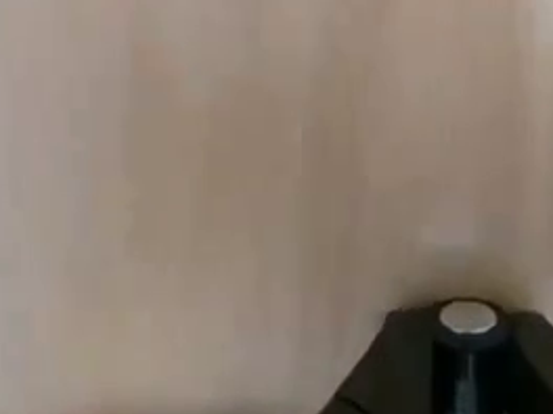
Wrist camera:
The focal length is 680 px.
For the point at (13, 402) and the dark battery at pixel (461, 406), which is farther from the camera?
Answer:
The point at (13, 402) is more distant.
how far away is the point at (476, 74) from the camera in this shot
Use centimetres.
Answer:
About 9.8 centimetres.
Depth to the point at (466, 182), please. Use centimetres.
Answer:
Depth: 10.4 centimetres.
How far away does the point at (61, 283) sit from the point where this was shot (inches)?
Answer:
I'd estimate 4.8 inches.
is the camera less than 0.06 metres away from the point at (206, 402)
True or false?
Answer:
false
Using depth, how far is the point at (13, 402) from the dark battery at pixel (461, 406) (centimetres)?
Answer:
Roughly 8.3 centimetres in a straight line.
